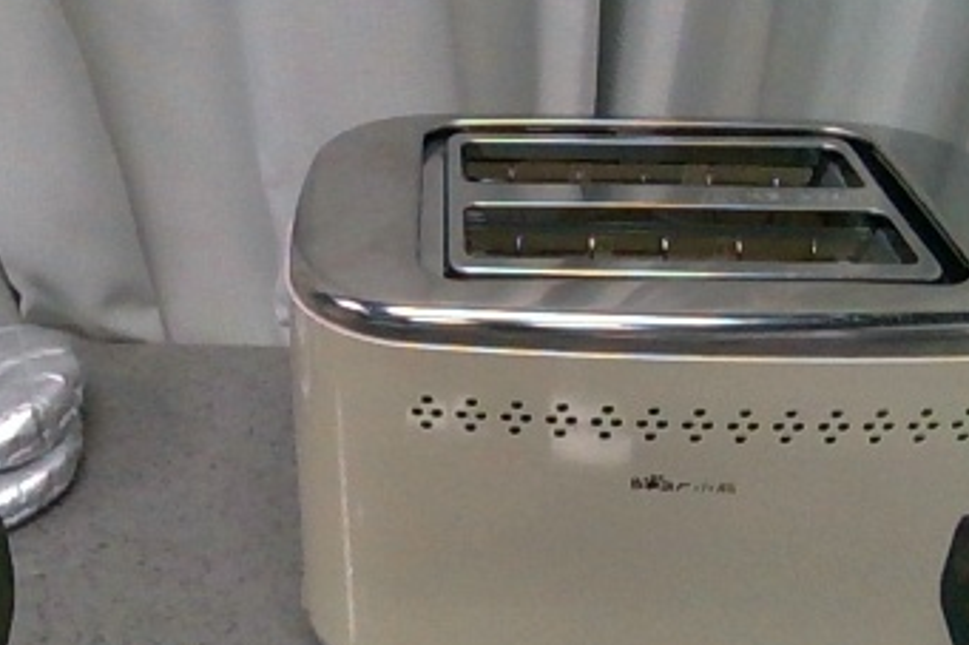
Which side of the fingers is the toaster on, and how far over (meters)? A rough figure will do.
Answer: right: 0.08
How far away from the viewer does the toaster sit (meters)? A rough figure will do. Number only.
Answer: 0.33
